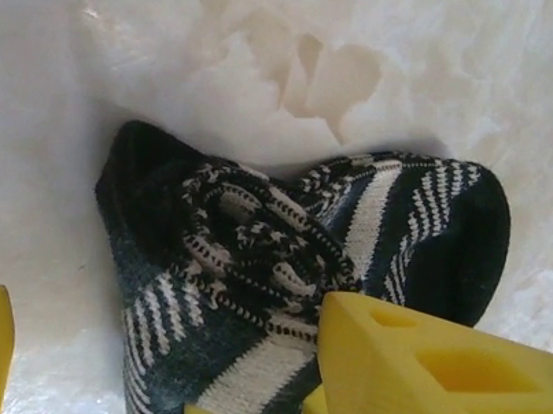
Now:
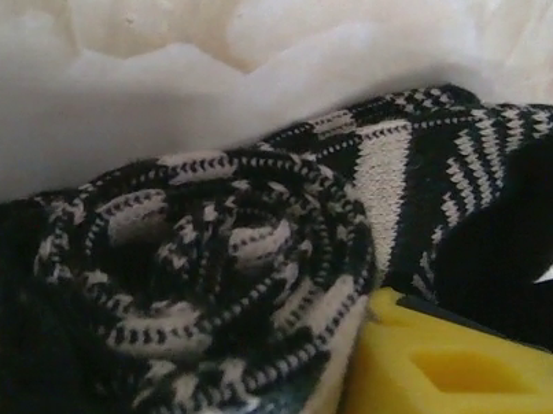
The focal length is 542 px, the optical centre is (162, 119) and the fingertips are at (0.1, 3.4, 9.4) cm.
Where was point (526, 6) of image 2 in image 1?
[488, 152]
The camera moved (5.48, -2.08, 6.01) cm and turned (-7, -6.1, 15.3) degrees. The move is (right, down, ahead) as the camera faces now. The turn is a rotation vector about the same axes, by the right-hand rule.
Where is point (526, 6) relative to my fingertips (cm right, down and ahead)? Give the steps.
In image 1: (488, 152)
Lens distortion: small
With the camera's turn undone = (488, 152) rotated by (7, 6.1, -15.3) degrees = (563, -16)
Parallax in x = 563 - 526 = 37 px
Pixels from centre = 563 - 162 = 401 px
Depth = (focal length × move right - pixels from centre × move ahead) / parallax = (542 × 5.48 - 401 × 6.01) / 37 = (2970.16 - 2410.01) / 37 = 560.15 / 37 = 15.1 cm
Right of the camera ≈ 10.3 cm
Down from the camera ≈ -3.2 cm
From the fingertips = (right, down, depth) - fingertips = (10.3, -3.2, 15.1) - (0.1, 3.4, 9.4) = (10.2, -6.6, 5.7) cm
If I closed now, would that point be between the fingertips? no
